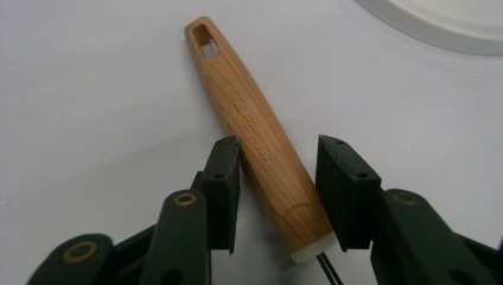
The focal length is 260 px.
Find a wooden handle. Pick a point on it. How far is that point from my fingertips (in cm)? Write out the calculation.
Where the fingertips would meet: at (273, 159), depth ≈ 11.4 cm
Wooden handle: at (273, 166), depth ≈ 9.1 cm
Forward = object depth - fingertip depth = 9.1 - 11.4 = -2.3 cm
Right of the fingertips ≈ -0.2 cm
Down from the fingertips ≈ 0.1 cm
Distance = √(forward² + right² + down²) = √((-2.3)² + (-0.2)² + 0.1²) = 2.3 cm
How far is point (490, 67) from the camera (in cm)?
15.7
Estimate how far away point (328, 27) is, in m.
0.152
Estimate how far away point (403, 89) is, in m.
0.144
